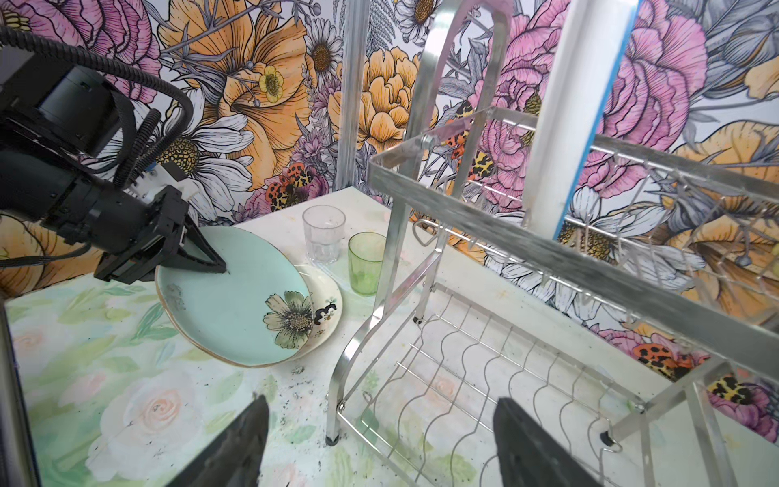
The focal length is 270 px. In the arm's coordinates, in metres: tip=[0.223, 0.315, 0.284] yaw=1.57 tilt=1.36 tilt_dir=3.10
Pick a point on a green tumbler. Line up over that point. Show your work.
Green tumbler: at (366, 244)
Going straight down, the gripper lands: below the picture
Gap right in the picture ≈ 0.011 m
Gap up in the picture ≈ 0.381 m
Picture right, in the arm's axes = (cos(yaw), sin(yaw)) = (cos(1.57), sin(1.57)) = (0.001, 1.000)
Picture up, in the arm's axes = (-sin(yaw), cos(yaw)) = (-1.000, 0.001)
Move = gap right * picture right + gap up * picture up = 0.011 * (0.001, 1.000) + 0.381 * (-1.000, 0.001) = (-0.381, 0.011) m
New position = tip + move = (0.223, 0.315) + (-0.381, 0.011) = (-0.158, 0.326) m
Distance to move = sqrt((-0.381)^2 + 0.011^2) = 0.381 m
Already lined up (within 0.02 m)? 0.381 >= 0.02, so no
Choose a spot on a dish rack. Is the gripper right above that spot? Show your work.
Dish rack: at (452, 357)
Going straight down, the gripper lands: below the picture
Gap right in the picture ≈ 0.167 m
Gap up in the picture ≈ 0.211 m
Picture right, in the arm's axes = (cos(yaw), sin(yaw)) = (cos(1.57), sin(1.57)) = (0.001, 1.000)
Picture up, in the arm's axes = (-sin(yaw), cos(yaw)) = (-1.000, 0.001)
Move = gap right * picture right + gap up * picture up = 0.167 * (0.001, 1.000) + 0.211 * (-1.000, 0.001) = (-0.211, 0.167) m
New position = tip + move = (0.223, 0.315) + (-0.211, 0.167) = (0.012, 0.482) m
Distance to move = sqrt((-0.211)^2 + 0.167^2) = 0.269 m
Lined up (within 0.02 m)? 0.269 >= 0.02, so no
